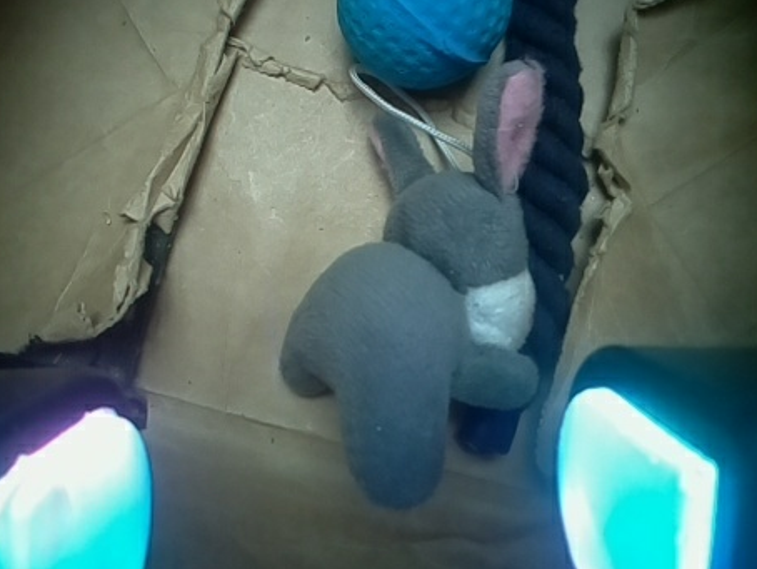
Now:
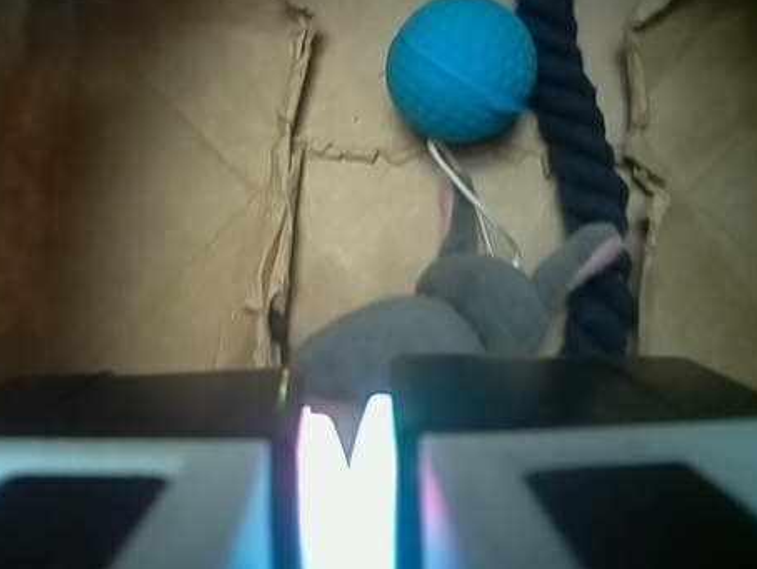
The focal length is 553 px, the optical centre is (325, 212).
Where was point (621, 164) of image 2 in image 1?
[587, 157]
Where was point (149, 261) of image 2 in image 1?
[28, 140]
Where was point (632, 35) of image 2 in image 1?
[633, 18]
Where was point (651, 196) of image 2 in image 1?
[611, 199]
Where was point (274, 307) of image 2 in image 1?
[157, 223]
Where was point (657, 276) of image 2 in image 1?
[596, 289]
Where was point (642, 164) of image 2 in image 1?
[610, 161]
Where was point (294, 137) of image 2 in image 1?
[231, 38]
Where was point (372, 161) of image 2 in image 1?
[314, 87]
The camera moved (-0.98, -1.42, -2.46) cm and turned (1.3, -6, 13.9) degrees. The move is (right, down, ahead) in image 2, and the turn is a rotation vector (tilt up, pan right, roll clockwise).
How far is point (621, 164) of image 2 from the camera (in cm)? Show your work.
Same point in image 1: (587, 157)
Lens distortion: small
Without the rotation = (587, 157) rotated by (-1.3, 6, -13.9) degrees = (639, 95)
Parallax in y = 95 − 164 = -69 px
Pixels from centre = 95 − 212 = -117 px
Depth = (focal length × move down − pixels from centre × move ahead) / parallax = (553 × (-1.42) − (-117) × (-2.46)) / (-69) = (-785.26 − 287.82) / (-69) = -1073.08 / (-69) = 15.6 cm
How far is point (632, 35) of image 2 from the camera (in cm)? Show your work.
Same point in image 1: (633, 18)
Lens distortion: too large to triangulate
Depth ≈ 15.0 cm
